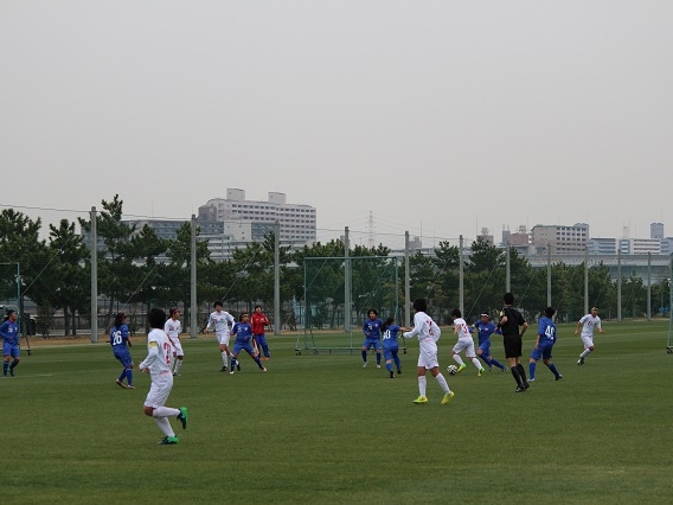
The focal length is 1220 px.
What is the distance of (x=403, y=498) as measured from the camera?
1185 centimetres

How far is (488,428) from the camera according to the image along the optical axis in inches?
717

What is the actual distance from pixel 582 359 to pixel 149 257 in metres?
43.1

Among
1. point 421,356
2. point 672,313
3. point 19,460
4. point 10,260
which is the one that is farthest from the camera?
point 10,260

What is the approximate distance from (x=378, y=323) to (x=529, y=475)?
23818 millimetres

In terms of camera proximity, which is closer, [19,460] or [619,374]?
[19,460]

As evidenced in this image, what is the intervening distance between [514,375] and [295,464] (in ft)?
39.6

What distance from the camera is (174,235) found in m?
78.3

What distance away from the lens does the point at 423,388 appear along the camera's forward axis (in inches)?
905

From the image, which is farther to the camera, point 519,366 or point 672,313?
point 672,313

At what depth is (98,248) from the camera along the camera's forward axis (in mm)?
74956

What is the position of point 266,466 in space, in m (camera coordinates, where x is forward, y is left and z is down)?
(14.27, 0.83, 2.50)

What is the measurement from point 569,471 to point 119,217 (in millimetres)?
65702

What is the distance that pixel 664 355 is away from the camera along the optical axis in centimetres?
4400

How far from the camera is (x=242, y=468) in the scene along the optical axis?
14.1 metres

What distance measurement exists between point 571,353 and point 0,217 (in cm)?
3630

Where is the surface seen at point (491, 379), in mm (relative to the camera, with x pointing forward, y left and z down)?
(30700, -3903, 3216)

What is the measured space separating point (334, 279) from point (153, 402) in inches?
1414

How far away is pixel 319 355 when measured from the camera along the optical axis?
48014mm

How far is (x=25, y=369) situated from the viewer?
3948 cm

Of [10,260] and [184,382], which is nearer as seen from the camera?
[184,382]

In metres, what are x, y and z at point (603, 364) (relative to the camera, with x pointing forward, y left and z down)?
(37.61, -8.27, 3.47)

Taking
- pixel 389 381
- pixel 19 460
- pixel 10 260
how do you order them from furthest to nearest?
pixel 10 260
pixel 389 381
pixel 19 460
